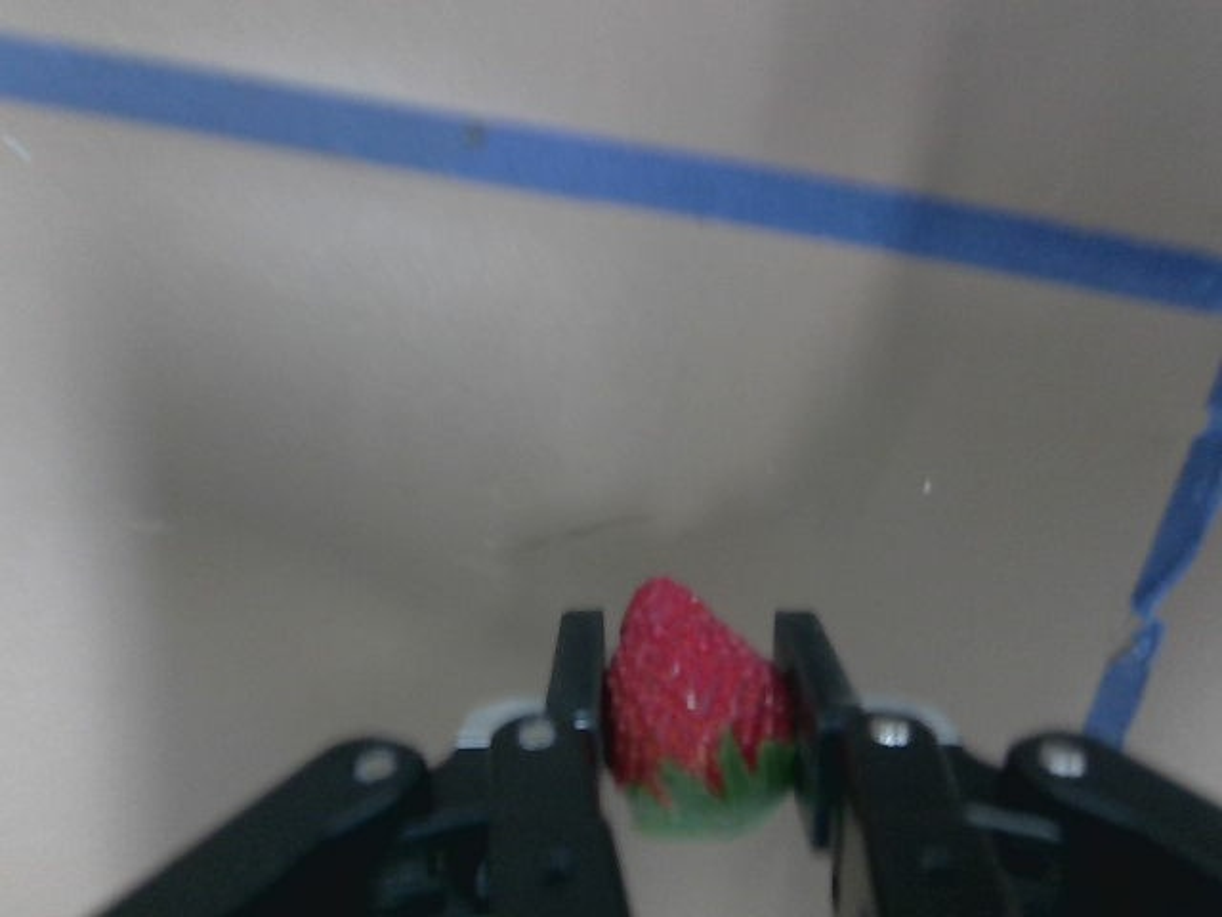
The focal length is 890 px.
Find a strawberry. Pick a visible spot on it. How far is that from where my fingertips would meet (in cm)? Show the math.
Where the fingertips would meet: pixel (690, 671), depth: about 15.9 cm
Strawberry: pixel (686, 723), depth: about 13.6 cm
Ahead = object depth - fingertip depth = 13.6 - 15.9 = -2.3 cm
Right of the fingertips: about -0.2 cm
Down from the fingertips: about 0.2 cm
Straight-line distance = sqrt(ahead^2 + right^2 + down^2) = sqrt((-2.3)^2 + (-0.2)^2 + 0.2^2) = 2.3 cm
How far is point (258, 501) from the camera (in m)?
0.159
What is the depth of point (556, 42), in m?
0.138
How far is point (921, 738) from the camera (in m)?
0.109
